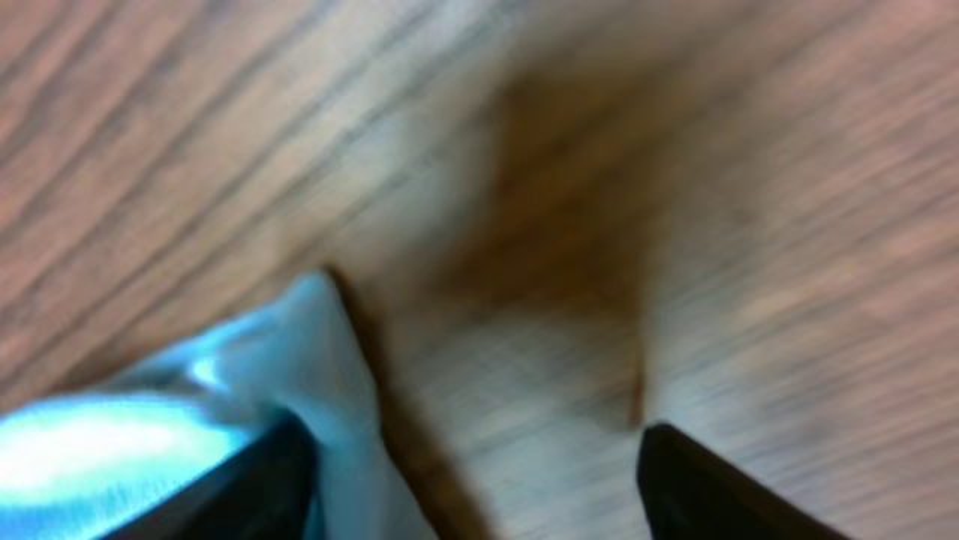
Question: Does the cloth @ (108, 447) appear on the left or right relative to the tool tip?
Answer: left

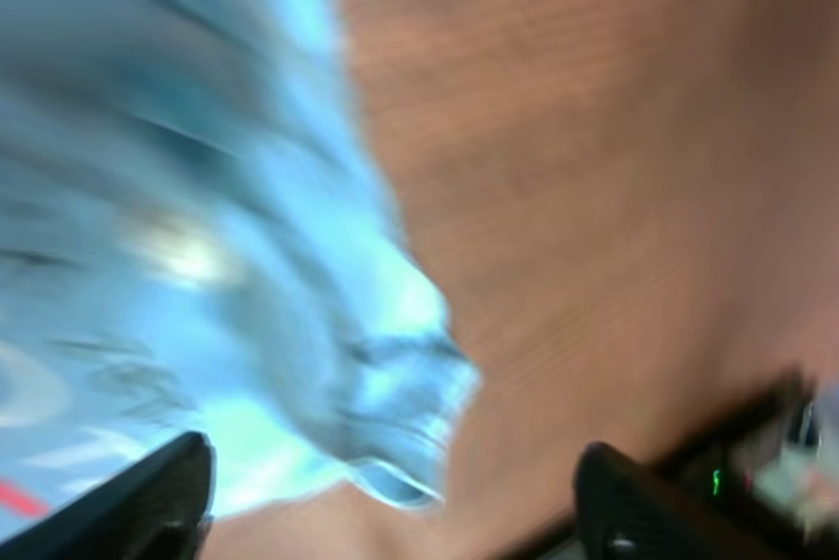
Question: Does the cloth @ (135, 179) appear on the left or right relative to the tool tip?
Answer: left

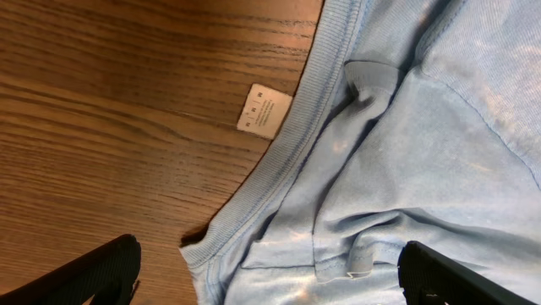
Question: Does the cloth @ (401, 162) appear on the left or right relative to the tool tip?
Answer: right

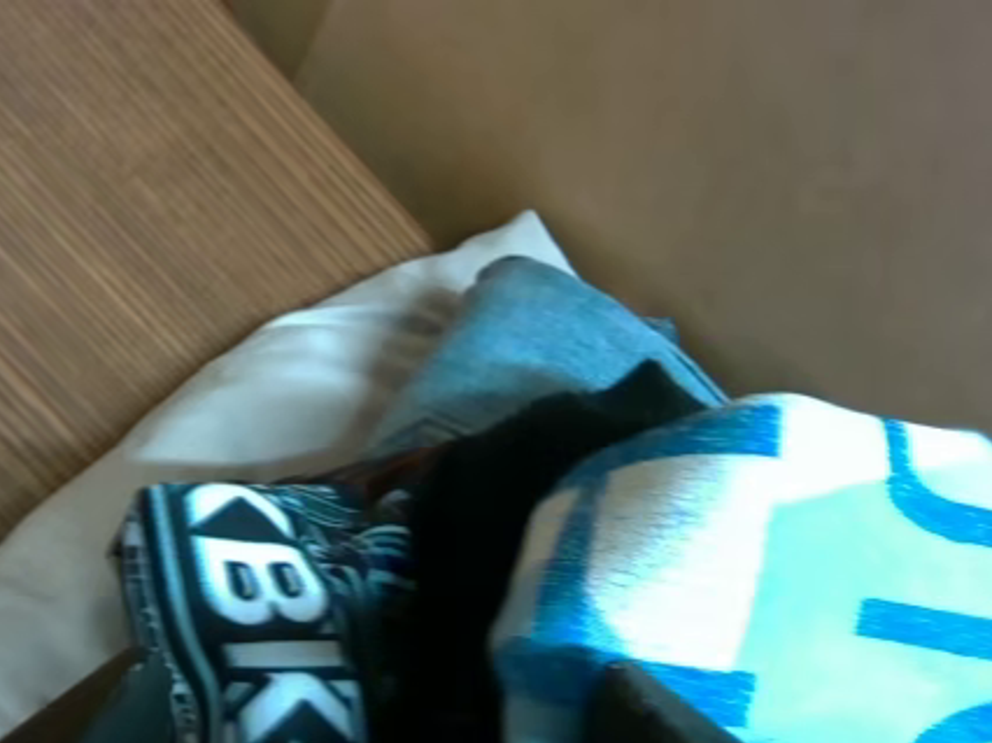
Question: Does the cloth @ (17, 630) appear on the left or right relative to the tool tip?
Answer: left

